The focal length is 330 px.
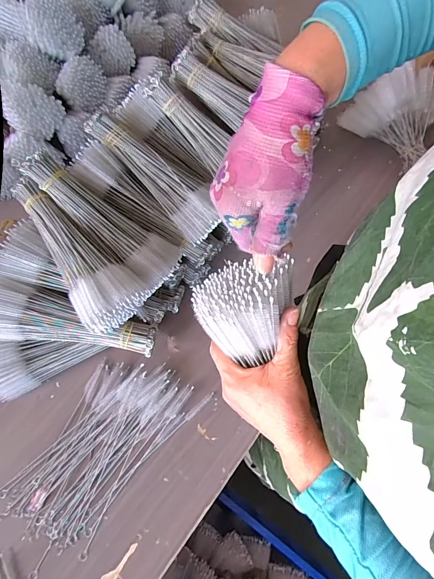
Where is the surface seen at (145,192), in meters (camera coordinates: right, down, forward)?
(-0.109, -0.148, 0.495)

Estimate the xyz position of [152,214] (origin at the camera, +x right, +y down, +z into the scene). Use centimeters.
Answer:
(-9.8, -11.4, 49.6)

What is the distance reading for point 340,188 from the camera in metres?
0.652

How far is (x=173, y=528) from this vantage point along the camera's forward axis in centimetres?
44.5

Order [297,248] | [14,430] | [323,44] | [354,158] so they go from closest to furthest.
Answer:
1. [323,44]
2. [14,430]
3. [297,248]
4. [354,158]

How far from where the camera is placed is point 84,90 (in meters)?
0.600

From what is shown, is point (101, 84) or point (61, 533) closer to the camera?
point (61, 533)

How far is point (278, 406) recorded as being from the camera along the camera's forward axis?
28.6 cm

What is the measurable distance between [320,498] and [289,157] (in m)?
0.258

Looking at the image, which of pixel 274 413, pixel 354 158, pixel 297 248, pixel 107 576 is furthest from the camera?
pixel 354 158

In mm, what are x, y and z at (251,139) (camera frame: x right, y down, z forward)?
(23, -102, 221)

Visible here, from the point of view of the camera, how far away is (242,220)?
243 millimetres

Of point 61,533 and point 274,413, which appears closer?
point 274,413

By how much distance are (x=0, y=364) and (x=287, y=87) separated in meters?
0.481

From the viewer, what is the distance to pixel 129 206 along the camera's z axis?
0.485 metres

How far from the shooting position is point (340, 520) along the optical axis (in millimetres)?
250

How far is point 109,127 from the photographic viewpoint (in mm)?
473

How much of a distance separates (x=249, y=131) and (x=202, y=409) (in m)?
0.402

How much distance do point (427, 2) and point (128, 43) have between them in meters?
0.612

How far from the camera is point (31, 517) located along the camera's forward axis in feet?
1.417

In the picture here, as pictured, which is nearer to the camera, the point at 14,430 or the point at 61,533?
the point at 61,533

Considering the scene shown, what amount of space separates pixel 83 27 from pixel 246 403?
27.76 inches

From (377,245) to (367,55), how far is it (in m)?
0.122
